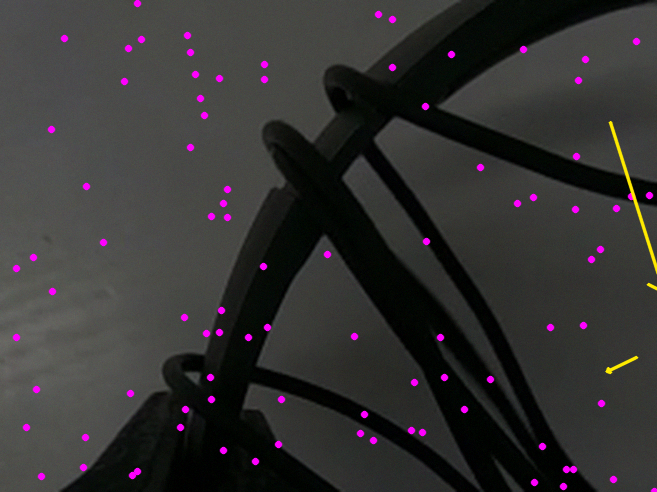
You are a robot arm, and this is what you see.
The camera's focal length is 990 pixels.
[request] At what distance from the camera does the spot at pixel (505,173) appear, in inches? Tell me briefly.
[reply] Somewhere near 9.1 inches.
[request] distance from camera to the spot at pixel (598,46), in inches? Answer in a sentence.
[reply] Its depth is about 9.4 inches.
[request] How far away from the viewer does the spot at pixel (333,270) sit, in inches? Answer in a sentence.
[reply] It's about 8.8 inches away.
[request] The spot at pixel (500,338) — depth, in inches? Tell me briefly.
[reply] Roughly 8.9 inches from the viewpoint.
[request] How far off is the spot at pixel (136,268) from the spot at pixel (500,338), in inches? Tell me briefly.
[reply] Somewhere around 3.3 inches.
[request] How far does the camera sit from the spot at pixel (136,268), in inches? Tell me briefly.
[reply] About 8.5 inches.
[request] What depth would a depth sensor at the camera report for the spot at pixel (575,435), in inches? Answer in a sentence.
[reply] I'd estimate 9.0 inches.
